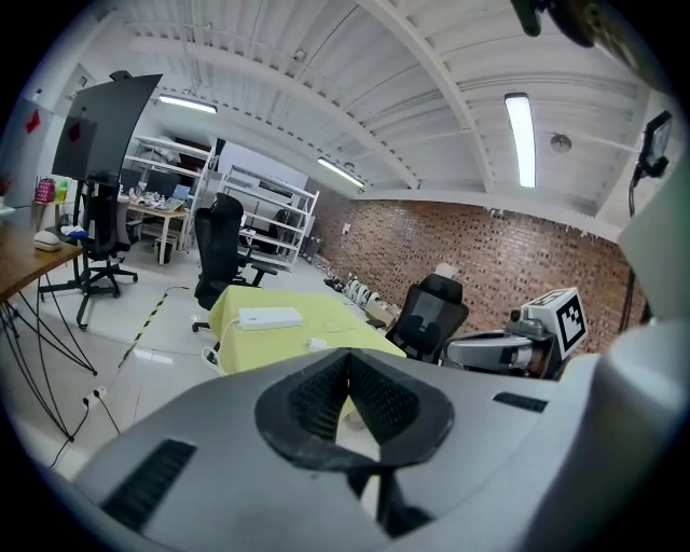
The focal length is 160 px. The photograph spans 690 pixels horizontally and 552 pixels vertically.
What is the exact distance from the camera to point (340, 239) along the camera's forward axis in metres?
4.746

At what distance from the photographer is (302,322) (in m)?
0.606

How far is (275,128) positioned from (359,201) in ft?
9.156

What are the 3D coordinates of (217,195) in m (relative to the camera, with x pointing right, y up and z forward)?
(-0.840, 0.486, 0.837)

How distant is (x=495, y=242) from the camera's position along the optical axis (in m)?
1.853

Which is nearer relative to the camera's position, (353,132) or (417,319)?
(417,319)

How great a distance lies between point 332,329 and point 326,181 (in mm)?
4210

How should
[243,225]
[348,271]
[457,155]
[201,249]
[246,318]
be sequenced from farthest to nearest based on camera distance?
[348,271] → [243,225] → [457,155] → [201,249] → [246,318]

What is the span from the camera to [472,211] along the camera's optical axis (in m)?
2.160

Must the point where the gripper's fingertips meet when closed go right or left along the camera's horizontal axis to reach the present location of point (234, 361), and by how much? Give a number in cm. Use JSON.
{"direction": "left", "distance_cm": 30.1}

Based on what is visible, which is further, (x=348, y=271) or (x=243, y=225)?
(x=348, y=271)

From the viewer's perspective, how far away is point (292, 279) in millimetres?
3341

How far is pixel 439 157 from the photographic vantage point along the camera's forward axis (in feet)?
6.831

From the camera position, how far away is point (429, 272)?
2.588 metres

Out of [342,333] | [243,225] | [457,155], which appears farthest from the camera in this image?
[243,225]

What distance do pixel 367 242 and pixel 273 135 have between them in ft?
10.416

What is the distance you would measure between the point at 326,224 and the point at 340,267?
1925 millimetres

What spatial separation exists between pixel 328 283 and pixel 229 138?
3980mm

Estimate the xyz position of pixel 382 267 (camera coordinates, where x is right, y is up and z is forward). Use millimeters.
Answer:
(742, 56, 3387)

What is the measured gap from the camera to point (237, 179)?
10.976 feet

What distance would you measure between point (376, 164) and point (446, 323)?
332.0 centimetres

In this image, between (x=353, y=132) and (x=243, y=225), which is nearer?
(x=353, y=132)

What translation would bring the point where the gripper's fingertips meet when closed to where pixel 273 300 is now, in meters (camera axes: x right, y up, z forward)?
(-0.340, -0.081, 0.581)

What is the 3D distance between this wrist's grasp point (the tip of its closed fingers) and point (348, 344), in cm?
52.5

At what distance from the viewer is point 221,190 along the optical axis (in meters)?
2.577

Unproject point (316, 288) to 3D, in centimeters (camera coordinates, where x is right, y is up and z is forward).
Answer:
(-63.7, -37.3, 334.3)

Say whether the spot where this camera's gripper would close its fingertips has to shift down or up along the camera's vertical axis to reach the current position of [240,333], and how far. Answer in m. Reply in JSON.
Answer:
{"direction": "down", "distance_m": 0.132}
